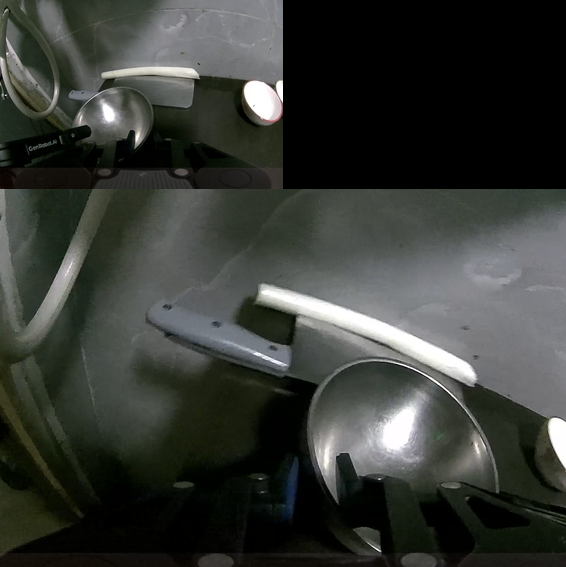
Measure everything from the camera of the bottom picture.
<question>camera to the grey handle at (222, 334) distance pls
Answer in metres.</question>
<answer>0.232</answer>
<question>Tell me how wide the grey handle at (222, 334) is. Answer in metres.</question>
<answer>0.025</answer>
